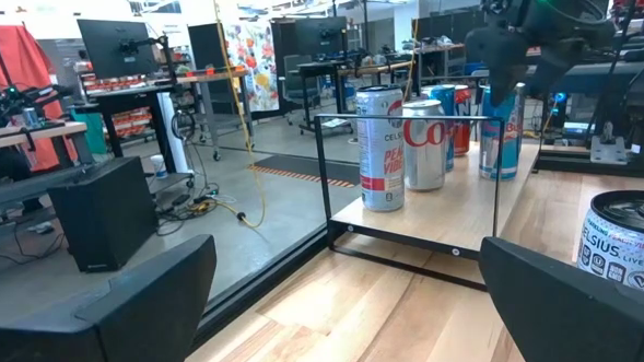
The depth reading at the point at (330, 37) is 402.0 cm.
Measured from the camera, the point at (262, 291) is 39.2 cm away.
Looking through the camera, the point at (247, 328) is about 33.6 cm away.
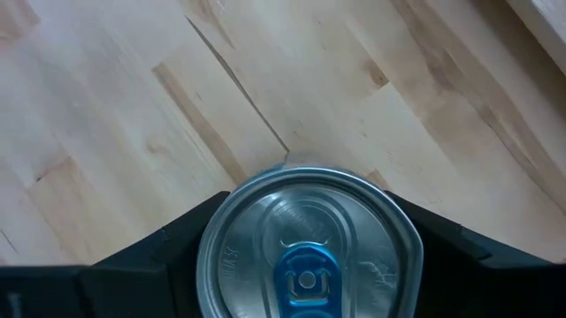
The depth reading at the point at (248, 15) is 20.3 cm.
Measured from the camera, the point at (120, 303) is 4.4 cm away.
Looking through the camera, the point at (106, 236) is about 21.2 cm away.
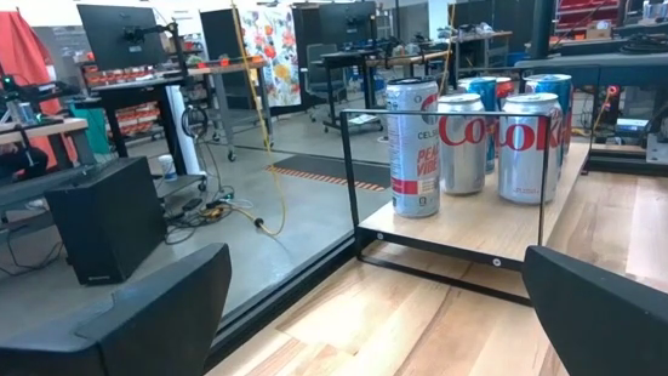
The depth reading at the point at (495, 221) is 42.5 cm.
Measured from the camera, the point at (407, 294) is 38.8 cm away.
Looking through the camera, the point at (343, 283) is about 42.1 cm away.
